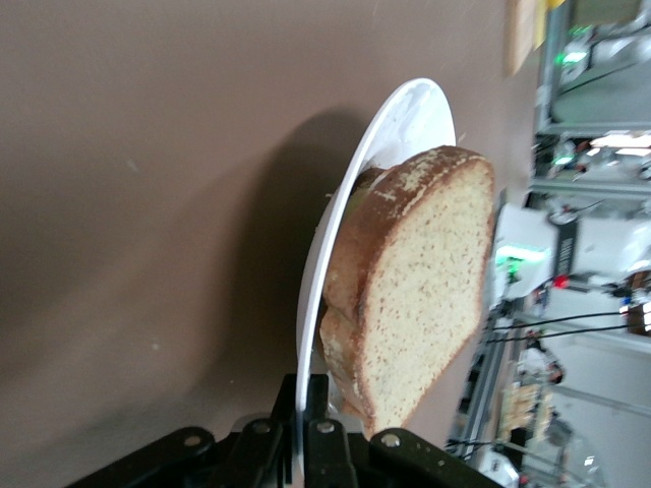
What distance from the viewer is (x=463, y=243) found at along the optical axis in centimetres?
18.5

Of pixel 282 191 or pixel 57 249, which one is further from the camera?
pixel 282 191

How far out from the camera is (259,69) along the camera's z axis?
6.61 inches

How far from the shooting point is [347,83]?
0.230 metres

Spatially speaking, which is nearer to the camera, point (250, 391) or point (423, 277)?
point (423, 277)

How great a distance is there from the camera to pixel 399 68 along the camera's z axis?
0.292 meters

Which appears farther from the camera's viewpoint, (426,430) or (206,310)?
(426,430)

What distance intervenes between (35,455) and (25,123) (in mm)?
92

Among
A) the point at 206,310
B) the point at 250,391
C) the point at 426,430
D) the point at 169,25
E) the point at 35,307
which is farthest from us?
the point at 426,430

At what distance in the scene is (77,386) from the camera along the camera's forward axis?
0.389 ft

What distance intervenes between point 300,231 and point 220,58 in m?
0.091

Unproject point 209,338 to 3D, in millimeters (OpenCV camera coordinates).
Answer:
(-49, 37, 162)

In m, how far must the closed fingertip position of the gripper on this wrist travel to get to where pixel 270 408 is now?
0.051

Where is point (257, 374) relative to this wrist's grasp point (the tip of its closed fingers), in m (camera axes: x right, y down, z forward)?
(-0.025, 0.000, 0.030)

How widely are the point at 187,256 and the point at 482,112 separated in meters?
0.539

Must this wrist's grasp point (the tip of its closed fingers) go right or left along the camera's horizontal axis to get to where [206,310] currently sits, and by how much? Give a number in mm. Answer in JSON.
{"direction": "left", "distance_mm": 39}

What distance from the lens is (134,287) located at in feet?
0.430

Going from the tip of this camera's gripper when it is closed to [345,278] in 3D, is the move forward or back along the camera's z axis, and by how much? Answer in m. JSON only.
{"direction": "back", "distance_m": 0.023}

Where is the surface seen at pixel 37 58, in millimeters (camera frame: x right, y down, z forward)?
(-74, -48, 100)

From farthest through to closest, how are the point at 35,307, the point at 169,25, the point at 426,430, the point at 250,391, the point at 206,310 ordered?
the point at 426,430 > the point at 250,391 > the point at 206,310 > the point at 169,25 > the point at 35,307

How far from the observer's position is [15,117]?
0.097 meters

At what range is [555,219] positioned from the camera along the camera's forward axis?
0.763 meters

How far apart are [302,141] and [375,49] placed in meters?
0.104

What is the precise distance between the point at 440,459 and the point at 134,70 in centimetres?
14.3

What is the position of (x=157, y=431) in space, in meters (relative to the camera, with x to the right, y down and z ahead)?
(-0.064, 0.068, 0.146)

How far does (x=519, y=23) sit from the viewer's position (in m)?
0.671

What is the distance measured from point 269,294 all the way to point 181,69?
0.104 metres
